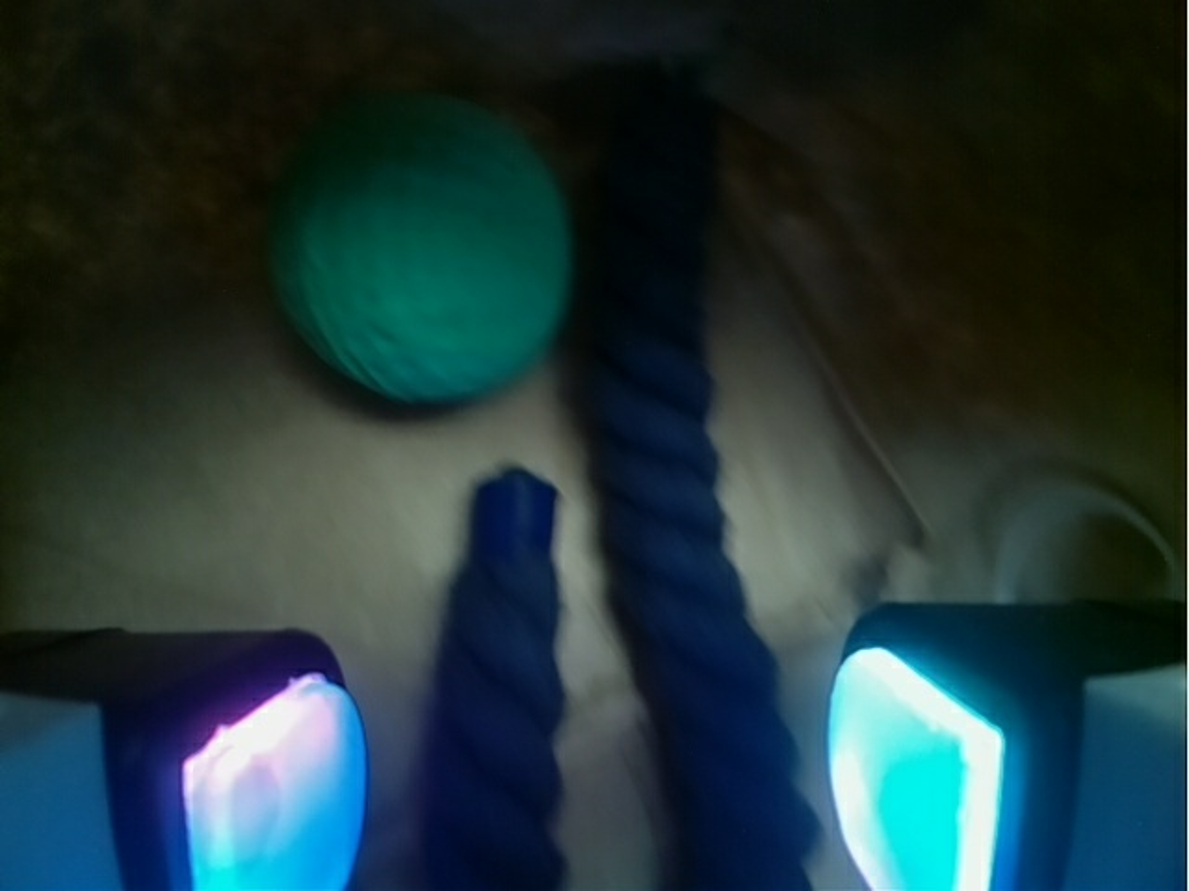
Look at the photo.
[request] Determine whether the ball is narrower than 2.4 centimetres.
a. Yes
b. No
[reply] b.
